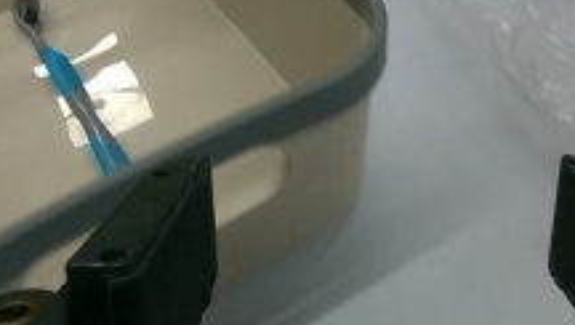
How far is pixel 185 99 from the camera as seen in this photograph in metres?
0.299

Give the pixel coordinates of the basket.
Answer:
[360, 35]

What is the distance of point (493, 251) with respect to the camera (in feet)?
0.748

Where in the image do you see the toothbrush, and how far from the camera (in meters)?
(75,89), 0.295 meters

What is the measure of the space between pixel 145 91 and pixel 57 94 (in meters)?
0.047

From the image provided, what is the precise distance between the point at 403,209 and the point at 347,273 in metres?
0.039

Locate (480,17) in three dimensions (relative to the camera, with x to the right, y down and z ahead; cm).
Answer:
(10.8, -8.1, 31.5)

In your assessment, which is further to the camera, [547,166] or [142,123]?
[142,123]

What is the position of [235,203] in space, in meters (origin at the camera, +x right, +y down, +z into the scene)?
(-0.017, 0.014, 0.194)

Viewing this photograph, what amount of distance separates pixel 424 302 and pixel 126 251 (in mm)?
167

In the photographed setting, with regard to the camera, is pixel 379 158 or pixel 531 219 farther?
pixel 379 158

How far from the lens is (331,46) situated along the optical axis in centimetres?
23.6

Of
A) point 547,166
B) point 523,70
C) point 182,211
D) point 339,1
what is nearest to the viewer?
point 182,211

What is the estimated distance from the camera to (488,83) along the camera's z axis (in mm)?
286

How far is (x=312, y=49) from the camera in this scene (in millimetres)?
253

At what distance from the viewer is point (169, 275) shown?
0.263ft

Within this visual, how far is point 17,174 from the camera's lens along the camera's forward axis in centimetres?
28.2

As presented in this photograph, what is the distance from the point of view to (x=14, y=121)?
0.305 m

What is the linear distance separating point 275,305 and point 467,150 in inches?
4.41
